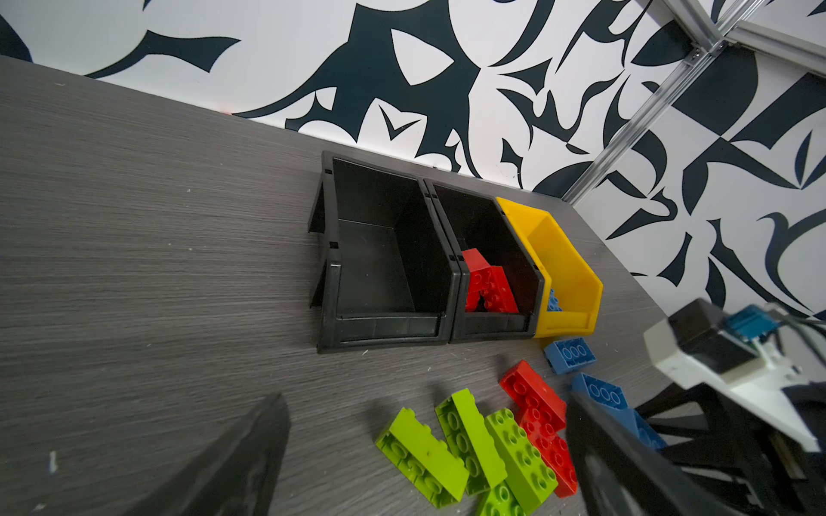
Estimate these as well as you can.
- Which should you avoid if you want the larger object, the blue studded rectangular plastic brick @ <569, 355> or the black bin @ <385, 294>?
= the blue studded rectangular plastic brick
- In a left-right mirrored copy of this photo, which side shows the blue studded rectangular plastic brick @ <569, 355>, left or right?
= left
- Suppose the length of the black bin @ <385, 294> minus the length of the blue studded rectangular plastic brick @ <569, 355> came out above zero. Must something have gone wrong?
= no
- If this photo were flipped vertically, which side would the bright yellow plastic bin @ <574, 284> be on, right or left?
= right
- Is more or less of the blue studded rectangular plastic brick @ <569, 355> found on the photo's right half than on its left half?
= more
